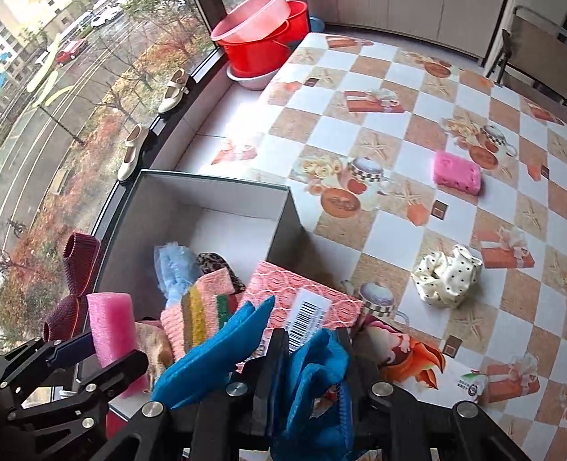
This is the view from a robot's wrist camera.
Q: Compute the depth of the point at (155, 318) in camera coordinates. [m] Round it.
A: 0.34 meters
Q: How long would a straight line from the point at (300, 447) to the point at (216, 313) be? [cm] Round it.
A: 20 centimeters
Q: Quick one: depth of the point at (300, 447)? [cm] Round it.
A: 8 centimeters
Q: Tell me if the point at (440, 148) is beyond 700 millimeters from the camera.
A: no
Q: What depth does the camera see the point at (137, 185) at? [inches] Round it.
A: 13 inches
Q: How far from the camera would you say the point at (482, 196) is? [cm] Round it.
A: 32 centimeters
